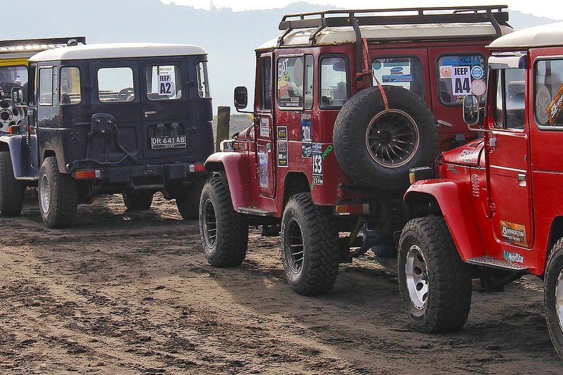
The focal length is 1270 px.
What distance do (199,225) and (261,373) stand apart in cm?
662

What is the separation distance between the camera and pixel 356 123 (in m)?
10.1

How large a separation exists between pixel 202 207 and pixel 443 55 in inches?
139

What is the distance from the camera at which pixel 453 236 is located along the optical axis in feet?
29.6

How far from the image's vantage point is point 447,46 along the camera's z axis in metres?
11.0

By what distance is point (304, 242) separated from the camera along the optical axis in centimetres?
1102

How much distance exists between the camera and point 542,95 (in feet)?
26.2

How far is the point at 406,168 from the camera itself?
406 inches

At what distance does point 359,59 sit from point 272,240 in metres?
5.24

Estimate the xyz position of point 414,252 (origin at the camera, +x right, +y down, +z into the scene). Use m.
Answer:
(0.99, 0.48, 9.48)

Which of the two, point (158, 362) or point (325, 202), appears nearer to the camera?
point (158, 362)

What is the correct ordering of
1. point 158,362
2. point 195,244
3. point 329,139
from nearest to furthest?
point 158,362 → point 329,139 → point 195,244

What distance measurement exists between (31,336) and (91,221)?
8.42 m

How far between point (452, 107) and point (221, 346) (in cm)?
324

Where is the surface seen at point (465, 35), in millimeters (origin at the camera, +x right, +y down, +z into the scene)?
(1601, -1324, 10987)

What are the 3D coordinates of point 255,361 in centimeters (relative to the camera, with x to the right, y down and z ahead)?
(-18, 116, 858)

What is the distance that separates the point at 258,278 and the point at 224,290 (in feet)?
2.47

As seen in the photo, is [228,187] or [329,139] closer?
[329,139]

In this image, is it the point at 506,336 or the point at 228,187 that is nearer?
the point at 506,336

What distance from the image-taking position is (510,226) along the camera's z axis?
851cm

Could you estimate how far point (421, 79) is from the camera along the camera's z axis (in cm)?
1091

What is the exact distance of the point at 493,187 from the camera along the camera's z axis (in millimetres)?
8737

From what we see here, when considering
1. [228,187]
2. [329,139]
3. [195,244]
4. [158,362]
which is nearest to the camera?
[158,362]
